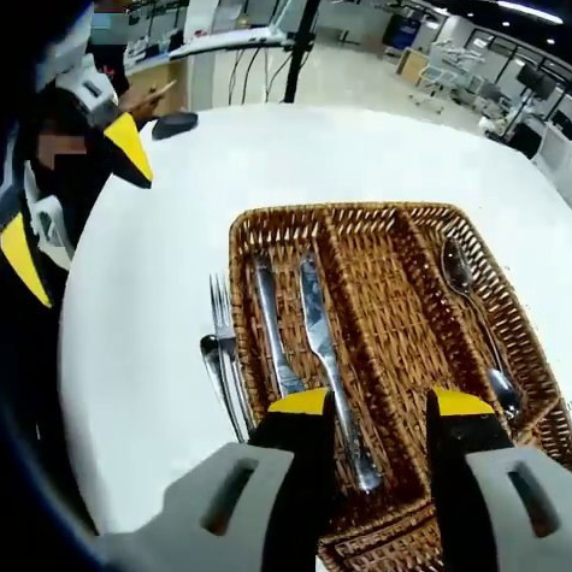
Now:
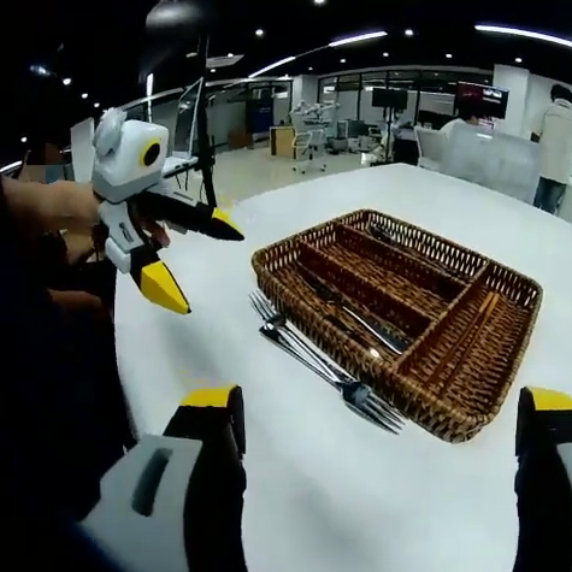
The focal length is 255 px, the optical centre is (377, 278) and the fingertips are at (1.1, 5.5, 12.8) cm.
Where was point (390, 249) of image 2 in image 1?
[446, 299]
